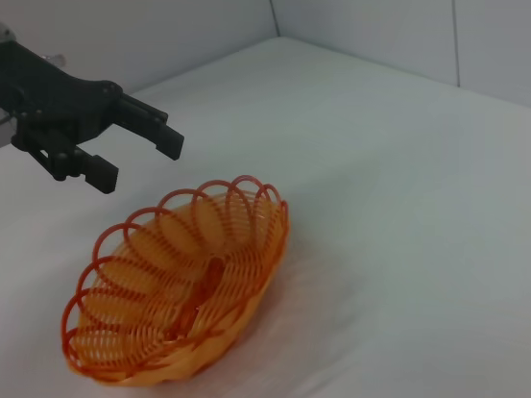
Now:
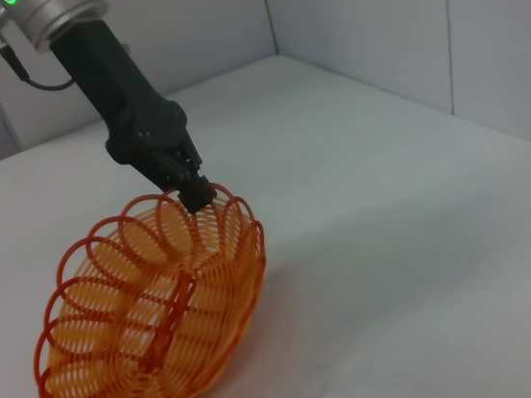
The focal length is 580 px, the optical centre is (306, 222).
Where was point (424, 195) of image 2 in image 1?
[435, 165]
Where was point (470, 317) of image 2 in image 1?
[487, 280]
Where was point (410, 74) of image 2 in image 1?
[415, 48]
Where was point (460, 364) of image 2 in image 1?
[479, 325]
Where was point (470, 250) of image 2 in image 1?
[483, 216]
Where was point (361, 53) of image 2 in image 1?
[365, 30]
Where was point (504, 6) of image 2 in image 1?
out of view
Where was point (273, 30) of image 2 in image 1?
[274, 12]
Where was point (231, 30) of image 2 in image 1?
[233, 13]
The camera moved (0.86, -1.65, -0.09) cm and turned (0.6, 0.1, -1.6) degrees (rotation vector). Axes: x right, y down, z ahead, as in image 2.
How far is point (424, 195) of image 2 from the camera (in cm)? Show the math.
Match in image 1: (435, 165)
Lens distortion: small
Without the rotation = (435, 165) rotated by (-0.6, -0.1, 1.6) degrees = (435, 175)
Disparity in y = 175 − 195 = -20 px
Pixels from centre = 175 − 222 = -47 px
Depth = (focal length × move down − pixels from centre × move ahead) ÷ disparity = (580 × (-1.65) − (-47) × (-0.09)) ÷ (-20) = (-957 − 4.23) ÷ (-20) = -961.23 ÷ (-20) = 48.1 cm
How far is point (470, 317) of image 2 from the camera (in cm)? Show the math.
Match in image 1: (487, 280)
Lens distortion: small
Without the rotation = (487, 280) rotated by (-0.6, -0.1, 1.6) degrees = (484, 291)
Disparity in y = 291 − 317 = -26 px
Pixels from centre = 291 − 222 = 69 px
Depth = (focal length × move down − pixels from centre × move ahead) ÷ disparity = (580 × (-1.65) − 69 × (-0.09)) ÷ (-26) = (-957 − (-6.21)) ÷ (-26) = -950.79 ÷ (-26) = 36.6 cm
